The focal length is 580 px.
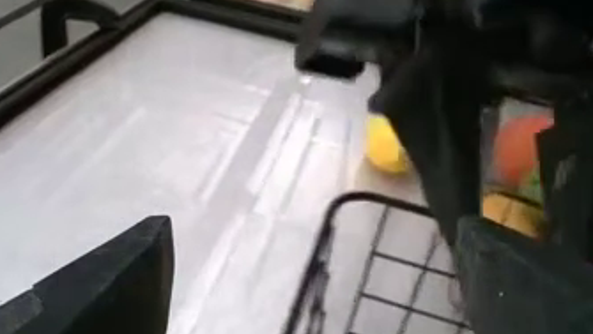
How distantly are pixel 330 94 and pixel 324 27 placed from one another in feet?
1.361

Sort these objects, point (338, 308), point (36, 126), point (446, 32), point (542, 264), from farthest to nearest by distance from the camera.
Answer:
1. point (36, 126)
2. point (338, 308)
3. point (446, 32)
4. point (542, 264)

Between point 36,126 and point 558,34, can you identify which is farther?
point 36,126

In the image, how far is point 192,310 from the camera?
376mm

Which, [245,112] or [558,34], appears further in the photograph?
[245,112]

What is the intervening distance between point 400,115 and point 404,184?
304 mm

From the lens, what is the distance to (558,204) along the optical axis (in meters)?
0.234

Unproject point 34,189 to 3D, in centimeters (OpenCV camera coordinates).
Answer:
(-20.7, 1.8, 44.1)

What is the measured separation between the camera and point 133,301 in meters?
0.081

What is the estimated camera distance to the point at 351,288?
0.414 meters

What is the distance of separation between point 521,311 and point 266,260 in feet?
1.127

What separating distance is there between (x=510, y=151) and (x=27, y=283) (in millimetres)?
397

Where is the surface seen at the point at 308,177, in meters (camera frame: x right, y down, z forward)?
(0.010, 0.009, 0.511)

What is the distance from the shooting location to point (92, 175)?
0.467 meters

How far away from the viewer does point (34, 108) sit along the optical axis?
0.525 metres

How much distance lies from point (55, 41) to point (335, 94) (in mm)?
332

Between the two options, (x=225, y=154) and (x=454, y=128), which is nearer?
(x=454, y=128)

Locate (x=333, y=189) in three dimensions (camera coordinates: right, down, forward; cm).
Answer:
(3.1, 2.0, 50.3)

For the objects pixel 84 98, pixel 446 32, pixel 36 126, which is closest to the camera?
pixel 446 32

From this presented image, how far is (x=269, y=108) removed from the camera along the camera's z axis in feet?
1.941

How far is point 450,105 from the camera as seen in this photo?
0.698ft

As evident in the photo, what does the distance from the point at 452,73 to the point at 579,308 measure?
150 mm

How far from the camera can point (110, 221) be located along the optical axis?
42.8 cm
